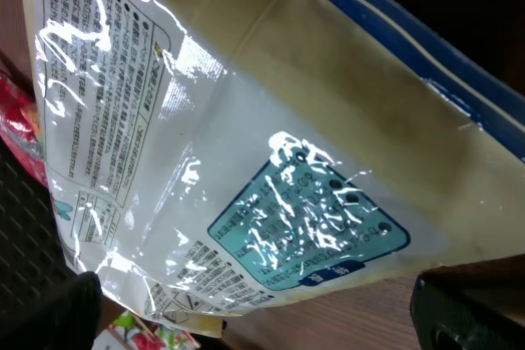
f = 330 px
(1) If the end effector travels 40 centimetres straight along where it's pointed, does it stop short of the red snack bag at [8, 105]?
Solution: no
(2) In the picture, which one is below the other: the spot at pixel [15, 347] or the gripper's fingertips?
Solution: In the picture, the spot at pixel [15, 347] is below the gripper's fingertips.
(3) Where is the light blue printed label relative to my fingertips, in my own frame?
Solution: Move 1.1 centimetres to the right, 2.4 centimetres up and 0.4 centimetres back.
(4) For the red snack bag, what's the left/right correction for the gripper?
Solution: Approximately 20.4 centimetres to the left.
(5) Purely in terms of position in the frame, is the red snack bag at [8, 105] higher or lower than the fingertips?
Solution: In the frame, the red snack bag at [8, 105] appears higher than the fingertips.
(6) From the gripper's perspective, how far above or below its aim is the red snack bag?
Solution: Target offset 0.9 centimetres up.
